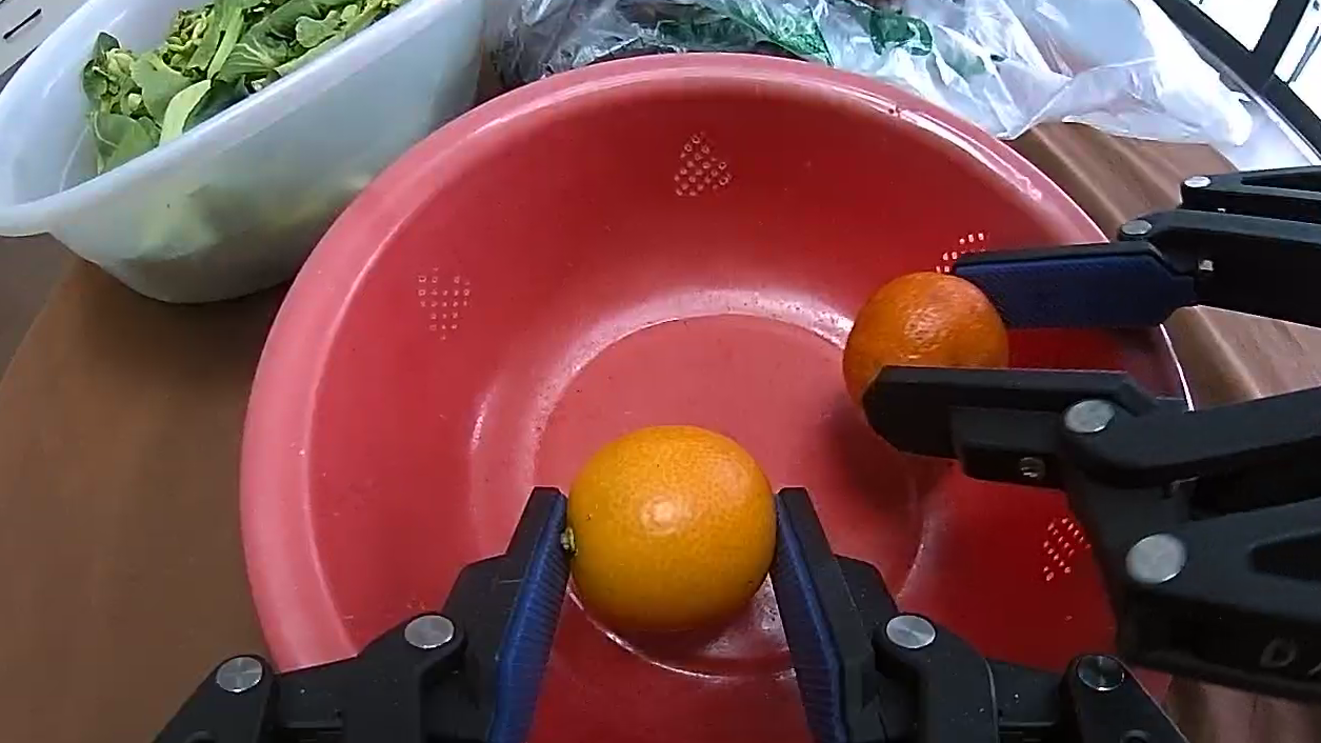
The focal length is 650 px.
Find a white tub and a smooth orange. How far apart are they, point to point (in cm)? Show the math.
White tub: pixel (222, 212), depth ≈ 14.2 cm
Smooth orange: pixel (673, 511), depth ≈ 10.1 cm
Offset across the image ≈ 13.5 cm
Depth offset = 14.2 - 10.1 = 4.1 cm
Distance = √(offset across the image² + depth offset²) = √(13.5² + 4.1²) = 14.1 cm
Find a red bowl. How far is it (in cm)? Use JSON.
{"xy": [614, 249], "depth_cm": 17.6}
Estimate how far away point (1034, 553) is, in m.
0.127
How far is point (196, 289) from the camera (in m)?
0.169
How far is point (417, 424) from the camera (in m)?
0.136
